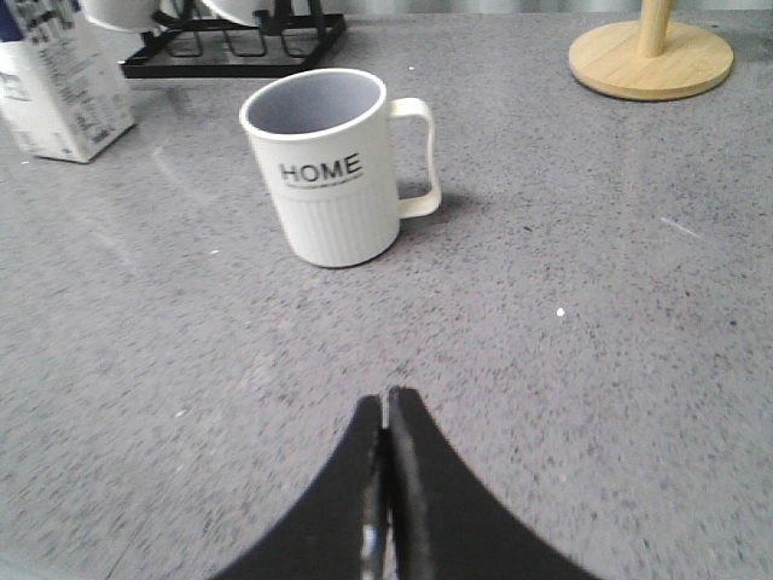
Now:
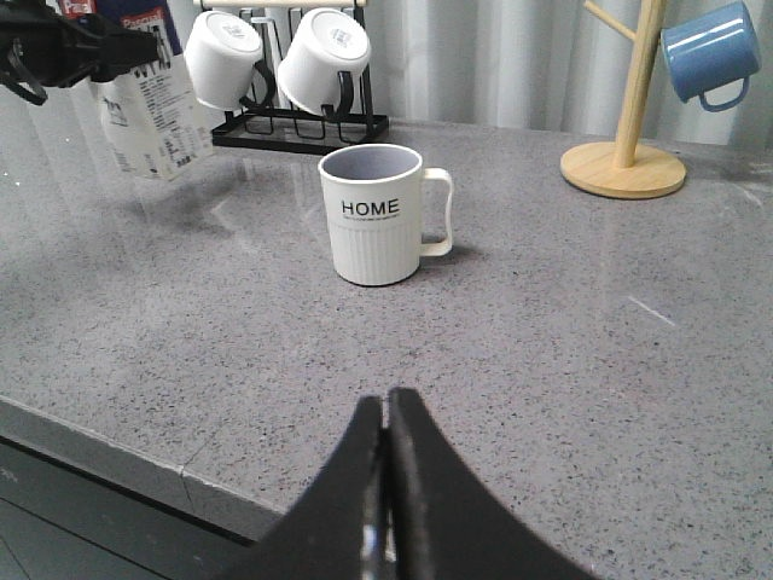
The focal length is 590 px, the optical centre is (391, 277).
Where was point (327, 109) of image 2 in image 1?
[262, 16]
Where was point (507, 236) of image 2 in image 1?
[511, 172]
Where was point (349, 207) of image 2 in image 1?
[292, 172]
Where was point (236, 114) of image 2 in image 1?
[155, 33]
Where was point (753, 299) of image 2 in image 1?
out of view
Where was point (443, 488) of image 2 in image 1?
on the gripper
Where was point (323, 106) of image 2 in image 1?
[255, 14]
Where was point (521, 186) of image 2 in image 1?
[520, 96]
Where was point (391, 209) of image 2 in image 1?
[351, 168]
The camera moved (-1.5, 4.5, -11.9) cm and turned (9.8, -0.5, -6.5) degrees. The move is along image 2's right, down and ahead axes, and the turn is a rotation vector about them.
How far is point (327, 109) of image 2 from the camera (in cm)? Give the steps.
Same point in image 1: (262, 16)
Lens distortion: small
With the camera's turn undone = (262, 16) rotated by (-9.8, 0.5, 6.5) degrees = (298, 118)
Disparity in x = 298 - 327 = -29 px
Pixels from centre = 298 - 391 = -93 px
Depth = (focal length * move right - pixels from centre * move ahead) / disparity = (590 * (-1.5) - (-93) * (-11.9)) / (-29) = (-885 - 1106.7) / (-29) = -1991.7 / (-29) = 68.7 cm
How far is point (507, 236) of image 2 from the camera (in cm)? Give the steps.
Same point in image 1: (511, 172)
Lens distortion: small
With the camera's turn undone = (511, 172) rotated by (-9.8, 0.5, 6.5) degrees = (520, 288)
Disparity in y = 288 - 236 = 52 px
Pixels from centre = 288 - 277 = 11 px
Depth = (focal length * move down - pixels from centre * move ahead) / disparity = (590 * 4.5 - 11 * (-11.9)) / 52 = (2655 - (-130.9)) / 52 = 2785.9 / 52 = 53.6 cm
